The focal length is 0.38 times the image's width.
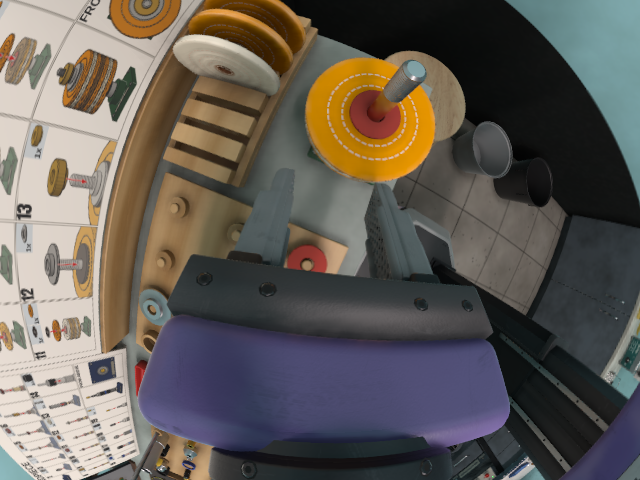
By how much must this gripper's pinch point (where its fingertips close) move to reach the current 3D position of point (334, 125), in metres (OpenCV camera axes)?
(0.003, -0.052, 0.008)

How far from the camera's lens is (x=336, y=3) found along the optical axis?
593mm

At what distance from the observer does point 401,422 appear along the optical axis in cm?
3.9

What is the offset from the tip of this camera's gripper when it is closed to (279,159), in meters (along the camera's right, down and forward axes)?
(-0.047, -0.051, 0.080)

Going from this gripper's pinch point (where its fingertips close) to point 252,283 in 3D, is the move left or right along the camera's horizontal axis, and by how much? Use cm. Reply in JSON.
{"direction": "left", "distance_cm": 2.5}

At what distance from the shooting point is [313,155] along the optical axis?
0.729 ft

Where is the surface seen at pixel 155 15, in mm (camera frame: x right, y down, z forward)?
(-139, -190, 111)

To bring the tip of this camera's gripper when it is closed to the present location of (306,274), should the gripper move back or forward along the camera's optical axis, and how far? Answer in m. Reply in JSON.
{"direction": "back", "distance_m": 0.083}

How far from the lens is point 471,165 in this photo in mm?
905

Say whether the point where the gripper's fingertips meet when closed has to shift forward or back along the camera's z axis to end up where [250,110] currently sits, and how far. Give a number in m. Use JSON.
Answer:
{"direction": "forward", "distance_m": 0.047}

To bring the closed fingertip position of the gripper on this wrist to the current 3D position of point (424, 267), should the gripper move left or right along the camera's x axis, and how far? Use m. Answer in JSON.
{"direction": "right", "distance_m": 0.034}

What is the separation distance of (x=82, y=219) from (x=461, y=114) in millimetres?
838

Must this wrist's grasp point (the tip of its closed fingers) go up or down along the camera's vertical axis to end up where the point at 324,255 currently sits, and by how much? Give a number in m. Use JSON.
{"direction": "down", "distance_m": 0.043}

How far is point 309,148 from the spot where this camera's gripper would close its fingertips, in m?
0.102

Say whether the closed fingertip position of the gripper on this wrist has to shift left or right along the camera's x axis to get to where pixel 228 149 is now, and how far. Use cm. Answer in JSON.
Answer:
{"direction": "left", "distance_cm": 8.7}

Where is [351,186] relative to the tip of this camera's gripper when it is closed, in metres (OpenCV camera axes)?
(0.024, -0.025, 0.089)

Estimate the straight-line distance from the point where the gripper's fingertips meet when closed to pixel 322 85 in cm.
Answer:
8.3

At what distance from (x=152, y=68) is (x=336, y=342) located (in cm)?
24.5

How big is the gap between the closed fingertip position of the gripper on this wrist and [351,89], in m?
0.083

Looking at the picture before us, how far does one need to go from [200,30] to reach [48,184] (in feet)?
0.578
